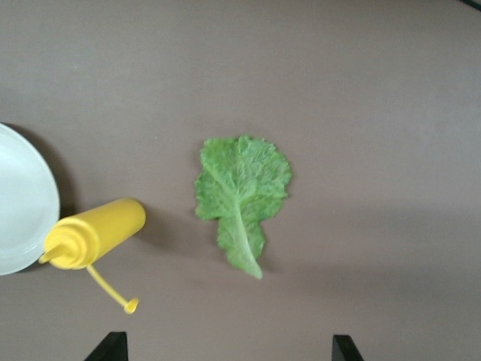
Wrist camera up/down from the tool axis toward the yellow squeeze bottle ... Up.
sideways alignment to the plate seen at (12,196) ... Left: 29.8 cm.
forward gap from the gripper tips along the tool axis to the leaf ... 26.7 cm.
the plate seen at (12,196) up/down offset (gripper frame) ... Up: 5.1 cm.
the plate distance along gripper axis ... 29.0 cm.
